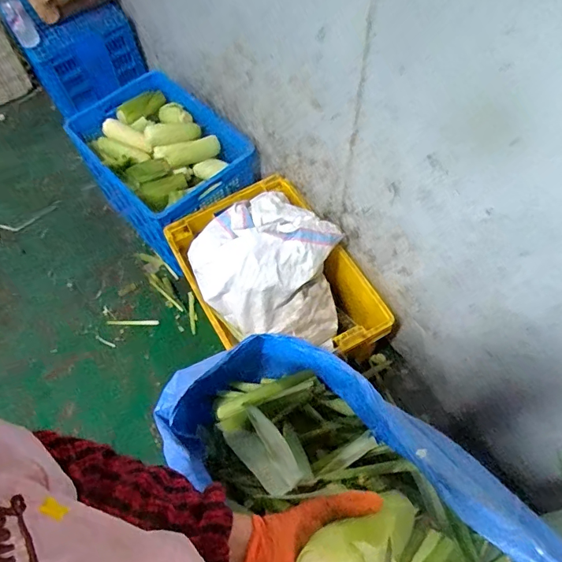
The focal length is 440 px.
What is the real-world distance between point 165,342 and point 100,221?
0.577m

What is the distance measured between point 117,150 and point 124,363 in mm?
793

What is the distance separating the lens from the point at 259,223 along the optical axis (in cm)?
117.9

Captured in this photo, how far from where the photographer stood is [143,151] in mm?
1659

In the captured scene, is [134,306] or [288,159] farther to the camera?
[134,306]

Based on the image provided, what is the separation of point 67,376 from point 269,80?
112.5cm

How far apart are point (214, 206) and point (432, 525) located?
3.527 feet

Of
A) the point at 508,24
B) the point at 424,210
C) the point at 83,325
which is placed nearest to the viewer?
the point at 508,24

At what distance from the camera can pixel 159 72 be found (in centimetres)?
177.4

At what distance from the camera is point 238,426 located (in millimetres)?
754

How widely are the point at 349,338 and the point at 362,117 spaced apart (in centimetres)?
51.4

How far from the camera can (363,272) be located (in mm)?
1285

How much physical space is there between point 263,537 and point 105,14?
6.901 feet

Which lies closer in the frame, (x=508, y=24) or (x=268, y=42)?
(x=508, y=24)

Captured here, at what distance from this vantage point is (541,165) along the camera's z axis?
0.681 meters

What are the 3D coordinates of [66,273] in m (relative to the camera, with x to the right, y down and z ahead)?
(-0.791, -0.021, 1.621)

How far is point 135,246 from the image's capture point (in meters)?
1.709

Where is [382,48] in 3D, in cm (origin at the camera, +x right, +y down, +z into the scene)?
(18.0, -41.0, 83.6)

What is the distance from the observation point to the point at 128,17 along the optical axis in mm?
1885

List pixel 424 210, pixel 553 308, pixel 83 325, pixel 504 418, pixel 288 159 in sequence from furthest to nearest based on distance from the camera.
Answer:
1. pixel 83 325
2. pixel 288 159
3. pixel 504 418
4. pixel 424 210
5. pixel 553 308

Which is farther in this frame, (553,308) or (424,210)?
(424,210)

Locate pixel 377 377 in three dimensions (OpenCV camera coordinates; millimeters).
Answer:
(297, 305, 1353)

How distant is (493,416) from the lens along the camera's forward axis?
107.5 cm
